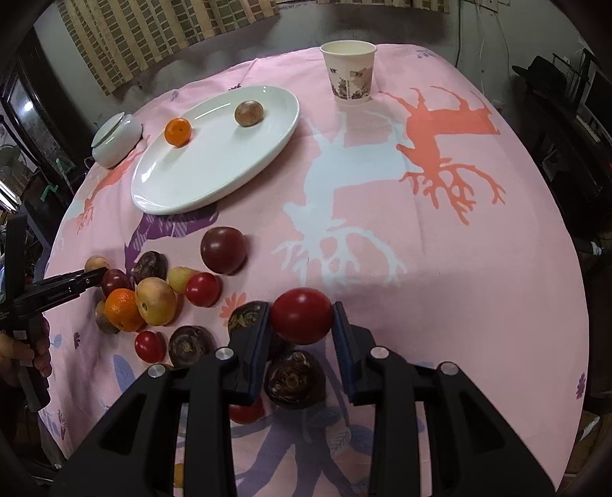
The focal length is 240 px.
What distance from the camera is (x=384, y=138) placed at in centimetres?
22.8

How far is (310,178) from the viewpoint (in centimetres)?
22.9

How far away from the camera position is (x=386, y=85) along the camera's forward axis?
281mm

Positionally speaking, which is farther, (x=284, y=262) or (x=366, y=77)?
(x=366, y=77)

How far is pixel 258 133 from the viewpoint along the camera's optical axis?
0.916ft

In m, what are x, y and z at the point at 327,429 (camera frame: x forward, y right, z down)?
(0.133, 0.018, 0.130)

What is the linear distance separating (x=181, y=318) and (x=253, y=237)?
0.344 ft

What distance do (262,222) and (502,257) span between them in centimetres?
22.2

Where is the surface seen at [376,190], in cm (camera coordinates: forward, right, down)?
(20.3, 6.7, -5.4)

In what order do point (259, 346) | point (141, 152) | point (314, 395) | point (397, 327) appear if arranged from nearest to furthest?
point (259, 346) < point (314, 395) < point (397, 327) < point (141, 152)

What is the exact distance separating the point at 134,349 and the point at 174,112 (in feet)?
1.480

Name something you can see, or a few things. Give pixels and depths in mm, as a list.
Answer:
- red tomato [302,315]: 108 mm
- plate [214,164]: 271 mm
- paper cup [350,71]: 223 mm

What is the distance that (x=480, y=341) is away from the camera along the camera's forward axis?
0.128 meters

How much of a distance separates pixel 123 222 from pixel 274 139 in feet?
0.824

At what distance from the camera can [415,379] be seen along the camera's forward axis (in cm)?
6.3

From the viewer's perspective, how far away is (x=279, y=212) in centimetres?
22.0

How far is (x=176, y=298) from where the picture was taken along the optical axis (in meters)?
0.205

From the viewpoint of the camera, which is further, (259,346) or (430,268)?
(430,268)
